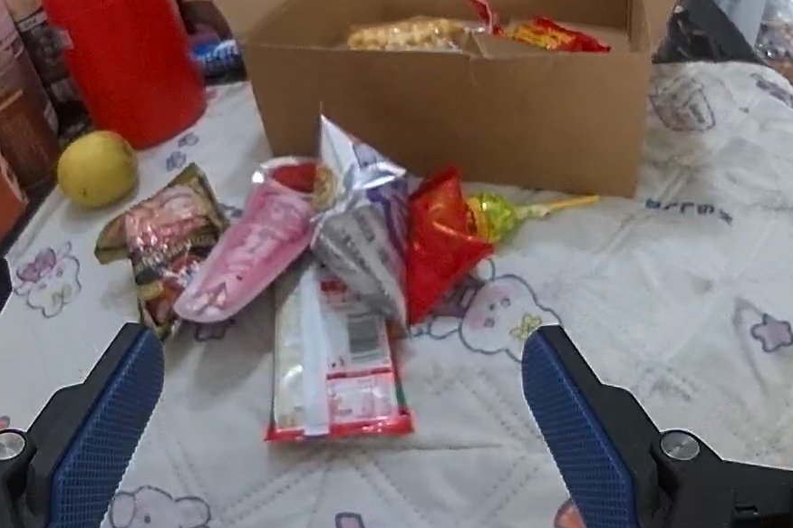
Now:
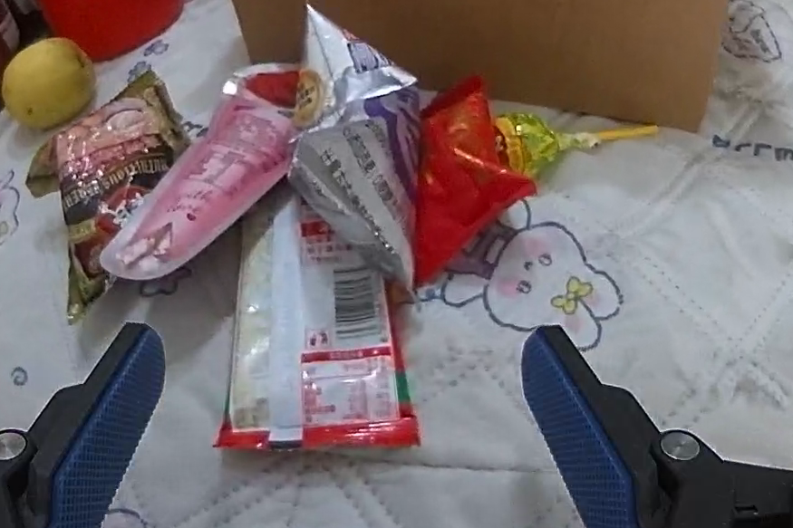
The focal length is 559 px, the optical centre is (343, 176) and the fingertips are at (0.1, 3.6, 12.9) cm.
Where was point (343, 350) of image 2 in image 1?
[356, 370]
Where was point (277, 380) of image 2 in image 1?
[309, 393]
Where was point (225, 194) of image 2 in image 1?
[263, 261]
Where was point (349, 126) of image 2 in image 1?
[356, 209]
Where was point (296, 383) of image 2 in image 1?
[323, 394]
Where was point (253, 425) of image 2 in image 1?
[291, 425]
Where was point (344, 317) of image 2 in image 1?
[356, 348]
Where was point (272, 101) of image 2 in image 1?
[293, 188]
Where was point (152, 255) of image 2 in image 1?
[213, 305]
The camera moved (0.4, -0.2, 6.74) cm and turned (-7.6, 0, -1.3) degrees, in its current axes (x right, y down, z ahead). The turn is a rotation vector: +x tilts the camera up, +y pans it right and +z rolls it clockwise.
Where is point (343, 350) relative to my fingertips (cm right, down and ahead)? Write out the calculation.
In image 1: (356, 370)
Lens distortion: too large to triangulate
Estimated depth ≈ 16.3 cm
Right of the camera ≈ 0.0 cm
Down from the camera ≈ 5.3 cm
From the fingertips = (right, down, depth) - fingertips = (0.0, 5.3, 16.3) - (0.1, 3.6, 12.9) = (-0.1, 1.7, 3.4) cm
Between the fingers? no
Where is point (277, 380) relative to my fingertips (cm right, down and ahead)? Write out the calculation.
In image 1: (309, 393)
Lens distortion: small
With the camera's turn undone = (309, 393) rotated by (7.6, 0, 1.3) degrees = (306, 311)
Parallax in y = 311 - 380 = -69 px
Pixels from centre = 311 - 176 = 135 px
Depth = (focal length * move down - pixels from centre * move ahead) / parallax = (559 * (-0.2) - 135 * 6.74) / (-69) = (-111.8 - 909.9) / (-69) = -1021.7 / (-69) = 14.8 cm
Right of the camera ≈ -1.8 cm
Down from the camera ≈ 5.7 cm
From the fingertips = (right, down, depth) - fingertips = (-1.8, 5.7, 14.8) - (0.1, 3.6, 12.9) = (-1.9, 2.1, 1.9) cm
Between the fingers? no
